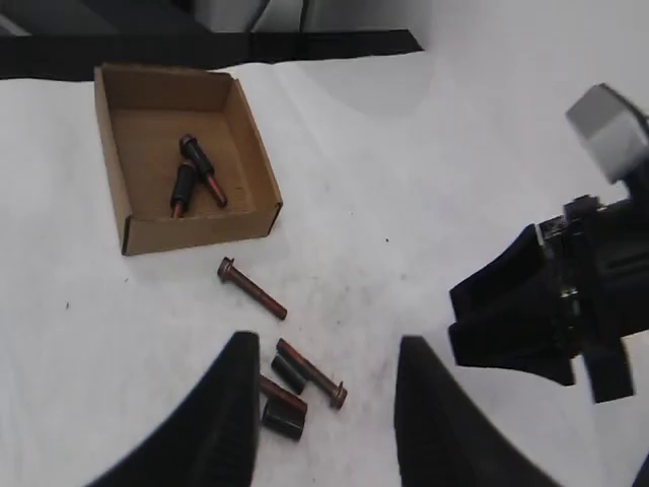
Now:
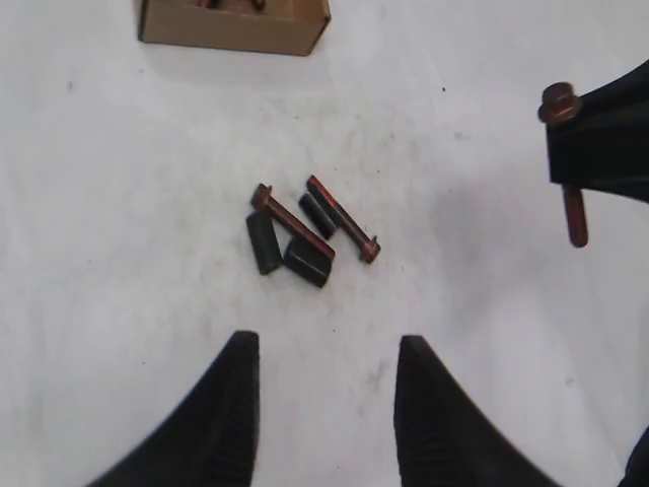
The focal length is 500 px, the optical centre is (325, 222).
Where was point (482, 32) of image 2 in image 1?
[410, 191]
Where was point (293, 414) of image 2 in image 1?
out of view
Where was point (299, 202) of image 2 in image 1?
[271, 365]
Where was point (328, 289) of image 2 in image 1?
[304, 441]
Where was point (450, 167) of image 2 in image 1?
[401, 308]
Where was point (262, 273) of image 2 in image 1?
hidden
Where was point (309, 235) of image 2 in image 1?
[283, 394]
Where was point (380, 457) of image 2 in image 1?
out of view
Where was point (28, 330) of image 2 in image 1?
out of view
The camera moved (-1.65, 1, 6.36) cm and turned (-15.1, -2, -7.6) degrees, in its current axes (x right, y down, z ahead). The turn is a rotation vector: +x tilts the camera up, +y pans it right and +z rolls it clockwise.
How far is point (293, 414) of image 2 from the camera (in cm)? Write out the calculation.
Same point in image 1: out of view, so can't triangulate
Depth ≈ 28.2 cm
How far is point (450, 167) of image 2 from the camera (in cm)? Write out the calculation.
Same point in image 1: (401, 308)
Lens distortion: small
Without the rotation = (401, 308) rotated by (15.1, 2, 7.6) degrees = (415, 186)
Disparity in x = 415 - 450 = -35 px
Pixels from centre = 415 - 325 = 90 px
Depth = (focal length * move right - pixels from centre * move ahead) / disparity = (500 * (-1.65) - 90 * 6.36) / (-35) = (-825 - 572.4) / (-35) = -1397.4 / (-35) = 39.9 cm
